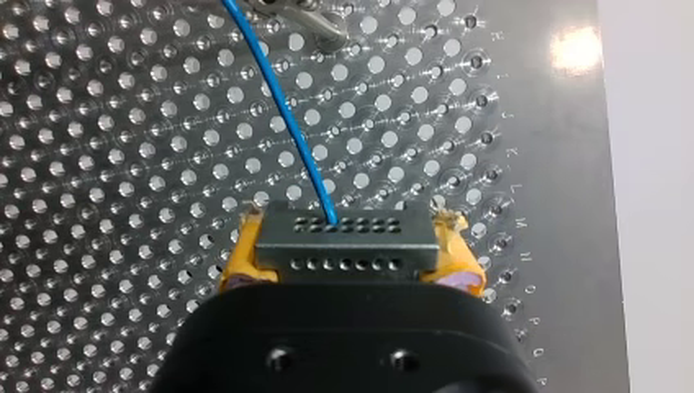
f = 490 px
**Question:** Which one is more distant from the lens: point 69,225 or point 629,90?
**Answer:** Point 69,225

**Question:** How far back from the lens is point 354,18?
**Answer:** 258 millimeters

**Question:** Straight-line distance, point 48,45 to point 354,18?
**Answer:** 176 millimeters

